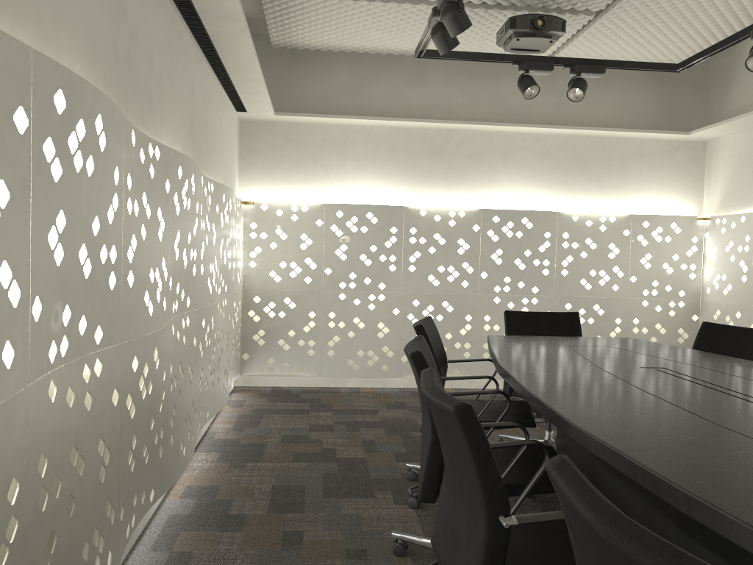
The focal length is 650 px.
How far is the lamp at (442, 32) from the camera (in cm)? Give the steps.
Endpoints: (433, 7), (457, 46)
True size ≈ 19.1 cm
Size in pixels = √((457 - 433)² + (46 - 7)²) = 46 px
Distance from the camera = focal length · true size / size in pixels = 650 · 19.1 / 46 = 269.9 cm
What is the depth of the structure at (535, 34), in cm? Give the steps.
Endpoints: (496, 34), (565, 33)
True size ≈ 39.3 cm
Size in pixels = √((565 - 496)² + (34 - 33)²) = 69 px
Distance from the camera = focal length · true size / size in pixels = 650 · 39.3 / 69 = 370.2 cm
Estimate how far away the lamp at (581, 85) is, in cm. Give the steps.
Endpoints: (569, 71), (605, 71)
True size ≈ 19.1 cm
Size in pixels = 605 - 569 = 36 px
Distance from the camera = focal length · true size / size in pixels = 650 · 19.1 / 36 = 344.9 cm
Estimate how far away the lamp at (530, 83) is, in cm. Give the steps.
Endpoints: (530, 61), (530, 99)
True size ≈ 19.9 cm
Size in pixels = 99 - 61 = 38 px
Distance from the camera = focal length · true size / size in pixels = 650 · 19.9 / 38 = 340.4 cm
